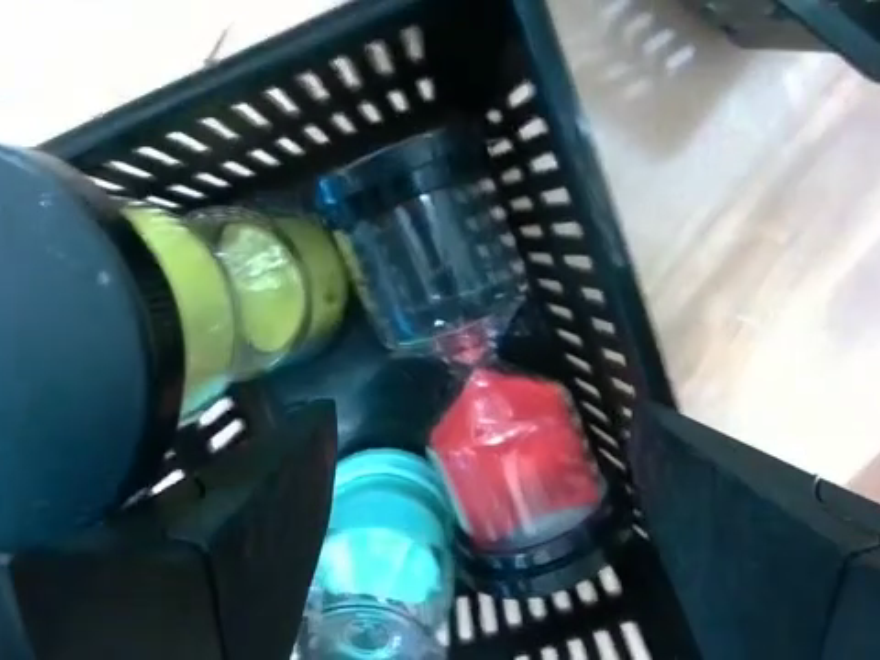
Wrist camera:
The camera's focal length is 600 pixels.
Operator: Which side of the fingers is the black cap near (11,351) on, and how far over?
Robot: left by 5.6 cm
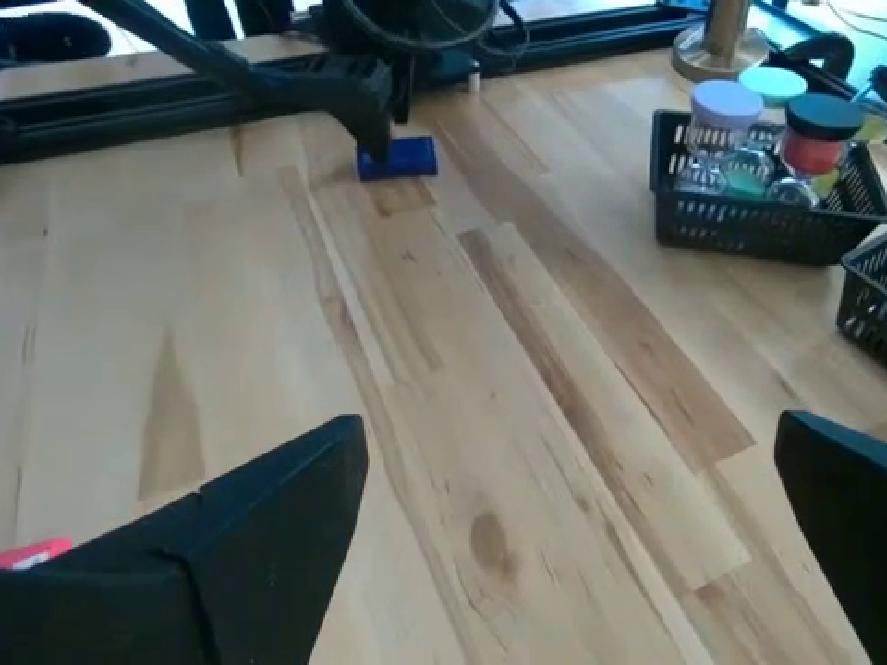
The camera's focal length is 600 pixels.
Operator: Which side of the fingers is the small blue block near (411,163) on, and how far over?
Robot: left by 10.5 cm
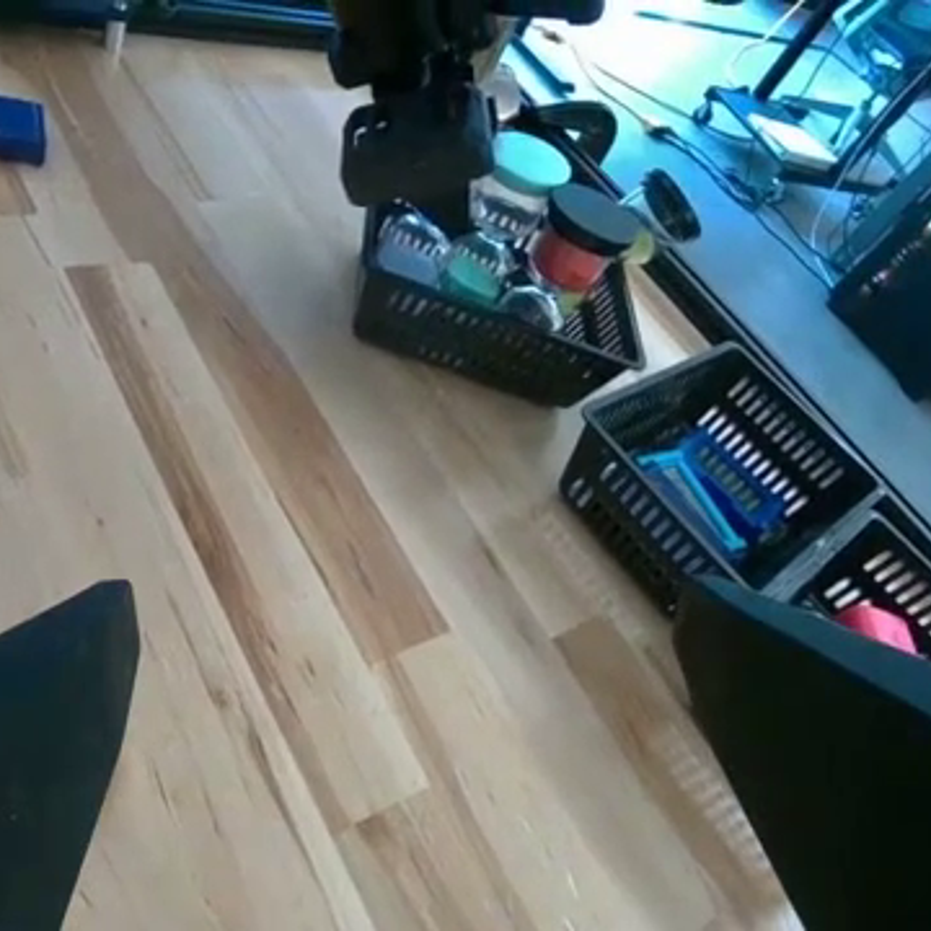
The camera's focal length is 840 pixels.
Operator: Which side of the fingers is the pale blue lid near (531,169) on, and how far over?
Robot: right by 7.9 cm
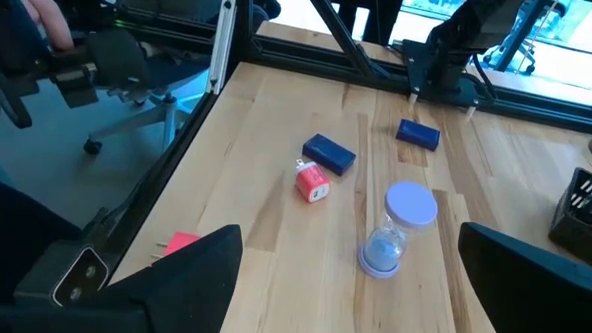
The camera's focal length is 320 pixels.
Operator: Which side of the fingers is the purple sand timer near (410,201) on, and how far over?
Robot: right by 5.9 cm
